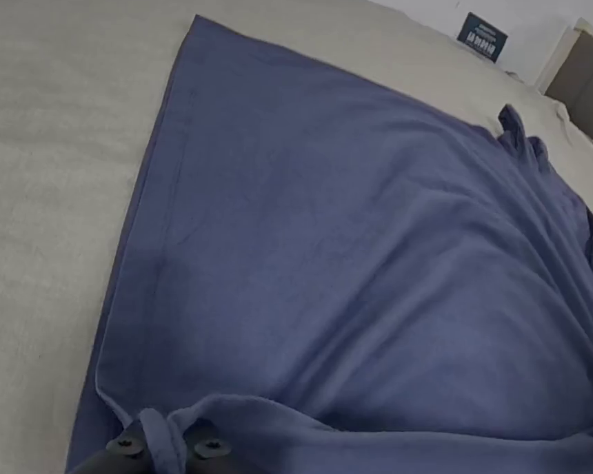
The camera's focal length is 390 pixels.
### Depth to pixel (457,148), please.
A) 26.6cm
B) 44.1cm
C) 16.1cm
B)

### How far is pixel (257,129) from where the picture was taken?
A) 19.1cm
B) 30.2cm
B)

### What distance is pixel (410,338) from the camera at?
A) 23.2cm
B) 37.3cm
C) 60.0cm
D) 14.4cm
A)

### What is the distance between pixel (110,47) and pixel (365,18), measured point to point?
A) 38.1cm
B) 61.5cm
B)

